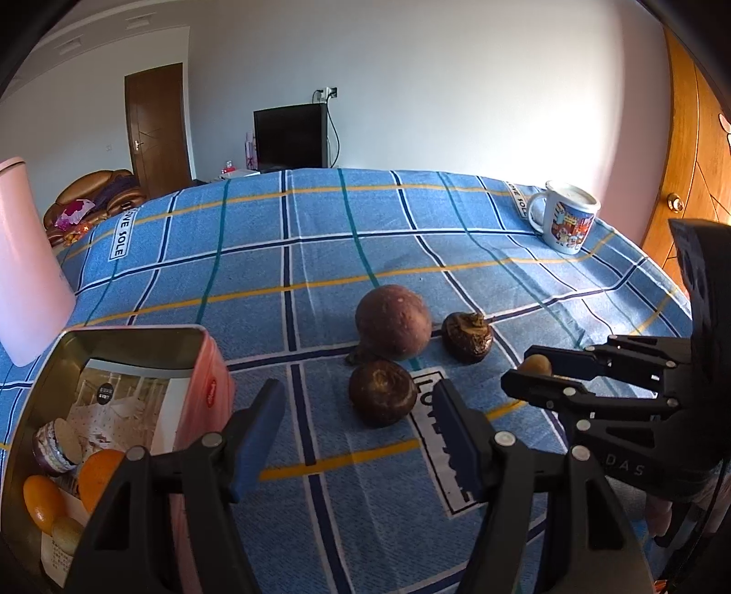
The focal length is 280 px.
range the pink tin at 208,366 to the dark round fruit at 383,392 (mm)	92
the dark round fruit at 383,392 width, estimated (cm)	3.6
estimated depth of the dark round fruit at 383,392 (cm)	14.3
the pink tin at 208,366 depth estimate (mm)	126
